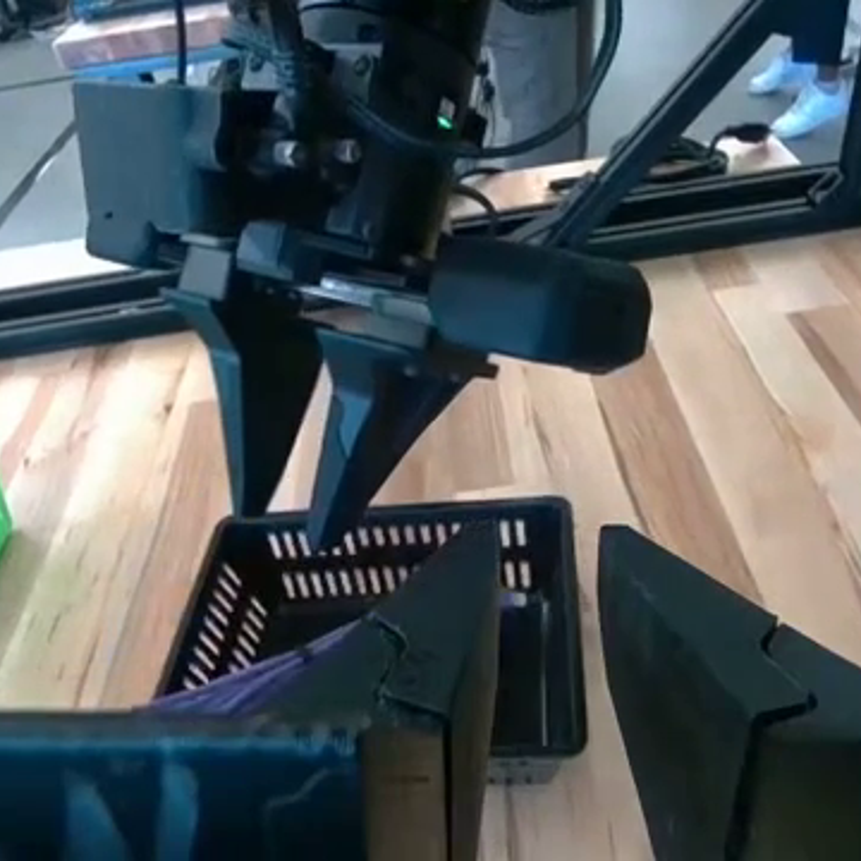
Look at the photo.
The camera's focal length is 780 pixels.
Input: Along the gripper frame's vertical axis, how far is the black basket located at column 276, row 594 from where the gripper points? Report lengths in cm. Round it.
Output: It's 14 centimeters down in the gripper's frame.
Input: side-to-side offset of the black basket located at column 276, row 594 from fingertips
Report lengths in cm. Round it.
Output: Maybe 11 centimeters left.
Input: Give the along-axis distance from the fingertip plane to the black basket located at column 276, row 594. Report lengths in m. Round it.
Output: About 0.22 meters.
